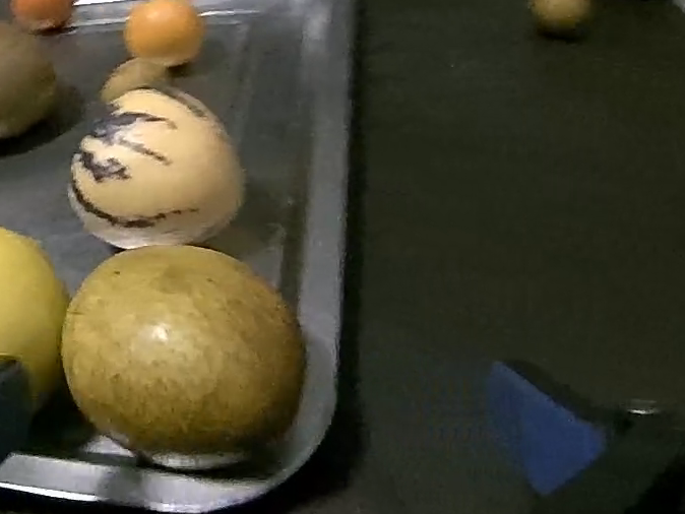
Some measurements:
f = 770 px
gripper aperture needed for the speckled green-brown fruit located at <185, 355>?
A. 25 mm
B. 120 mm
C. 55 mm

C. 55 mm

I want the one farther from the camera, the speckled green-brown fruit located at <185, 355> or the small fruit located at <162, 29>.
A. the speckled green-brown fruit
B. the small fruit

B. the small fruit

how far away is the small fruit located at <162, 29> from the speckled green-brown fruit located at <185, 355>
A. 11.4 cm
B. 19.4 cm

B. 19.4 cm

